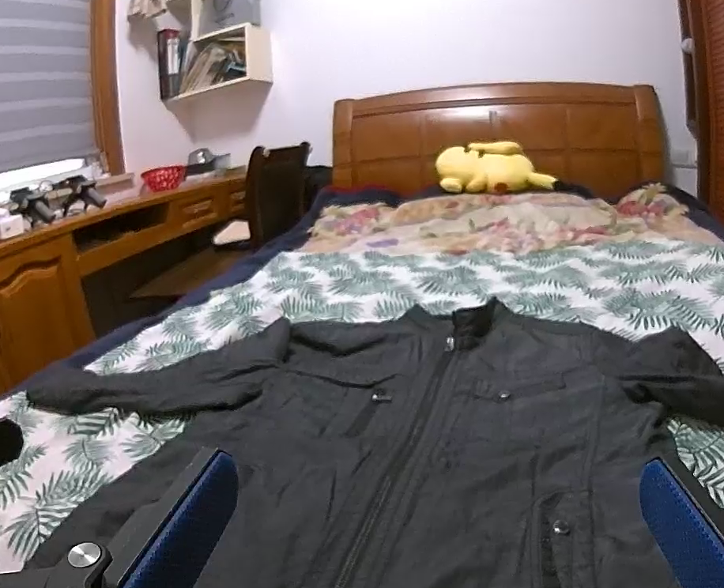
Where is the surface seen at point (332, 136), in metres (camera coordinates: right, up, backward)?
(-0.154, 0.738, -2.210)

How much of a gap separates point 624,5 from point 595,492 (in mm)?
2190

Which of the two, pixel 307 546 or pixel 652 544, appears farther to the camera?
pixel 307 546

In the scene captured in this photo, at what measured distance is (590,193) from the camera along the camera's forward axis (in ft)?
5.57

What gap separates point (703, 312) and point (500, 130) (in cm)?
147.4

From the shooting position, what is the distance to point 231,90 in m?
2.34

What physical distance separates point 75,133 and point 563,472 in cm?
218.6

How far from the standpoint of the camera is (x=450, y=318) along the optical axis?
784mm

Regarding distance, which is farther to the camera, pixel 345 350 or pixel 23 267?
pixel 23 267

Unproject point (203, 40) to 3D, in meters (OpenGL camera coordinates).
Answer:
(-0.825, 1.243, -2.096)

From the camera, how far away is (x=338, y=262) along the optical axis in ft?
4.28

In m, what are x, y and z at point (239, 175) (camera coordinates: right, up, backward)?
(-0.602, 0.568, -2.267)

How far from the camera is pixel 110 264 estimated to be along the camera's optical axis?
58.44 inches

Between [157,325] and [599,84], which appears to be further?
[599,84]

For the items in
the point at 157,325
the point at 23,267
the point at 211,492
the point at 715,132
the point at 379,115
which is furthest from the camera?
the point at 379,115

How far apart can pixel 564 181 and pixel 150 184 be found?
181.2cm

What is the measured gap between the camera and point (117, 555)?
2.84 inches

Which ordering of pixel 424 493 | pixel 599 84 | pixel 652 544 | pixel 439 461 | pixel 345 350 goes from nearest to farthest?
pixel 652 544
pixel 424 493
pixel 439 461
pixel 345 350
pixel 599 84

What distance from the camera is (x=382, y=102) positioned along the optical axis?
82.87 inches

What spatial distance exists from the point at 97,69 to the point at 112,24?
0.764ft

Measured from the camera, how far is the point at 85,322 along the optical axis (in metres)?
1.37

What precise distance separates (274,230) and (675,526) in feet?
5.56

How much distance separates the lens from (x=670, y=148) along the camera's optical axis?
1790mm
